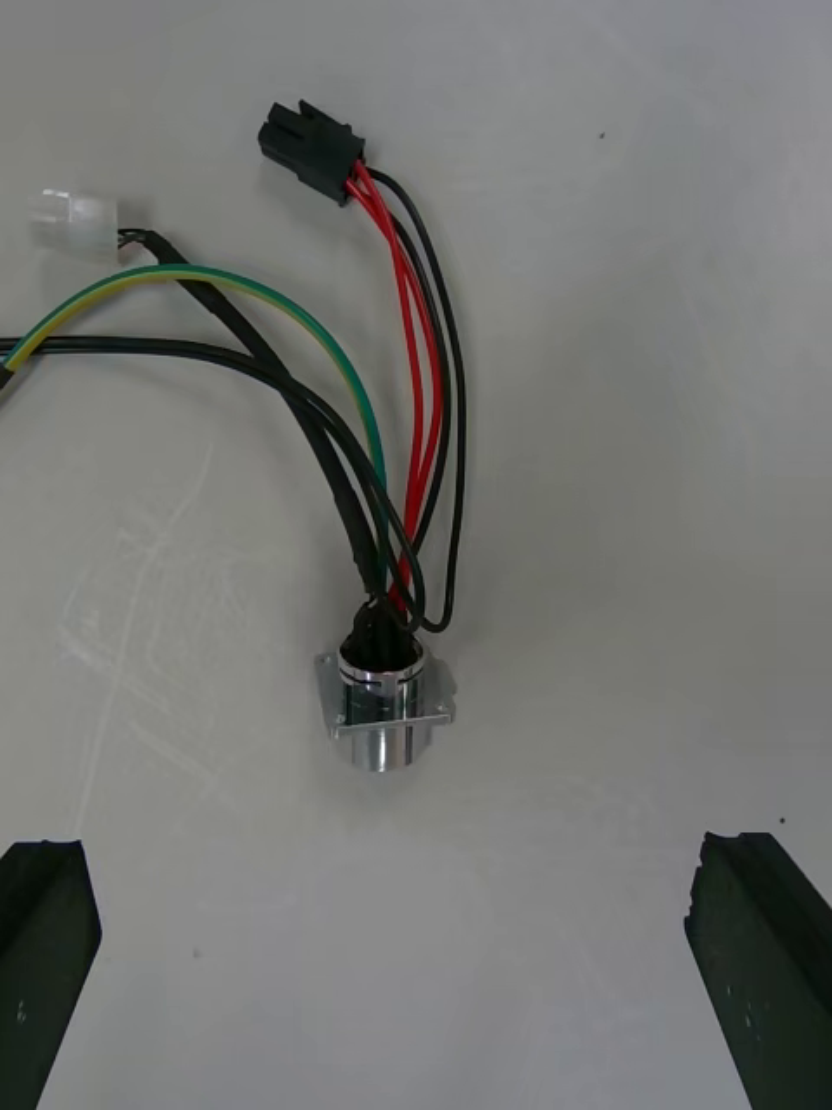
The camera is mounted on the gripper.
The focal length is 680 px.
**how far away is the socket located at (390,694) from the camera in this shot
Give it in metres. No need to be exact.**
Approx. 0.16 metres.

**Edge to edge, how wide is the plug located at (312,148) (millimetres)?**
Approx. 16 millimetres.

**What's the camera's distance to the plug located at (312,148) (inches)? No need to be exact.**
Approx. 6 inches.

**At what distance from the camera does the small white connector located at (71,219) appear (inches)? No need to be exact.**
Approx. 7 inches.

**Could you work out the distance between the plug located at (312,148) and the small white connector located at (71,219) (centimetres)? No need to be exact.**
Approx. 6 centimetres.

